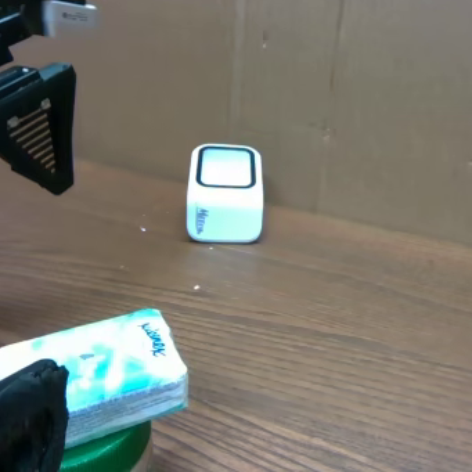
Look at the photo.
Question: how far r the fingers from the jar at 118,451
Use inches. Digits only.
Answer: 5.4

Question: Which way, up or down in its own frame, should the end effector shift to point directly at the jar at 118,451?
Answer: down

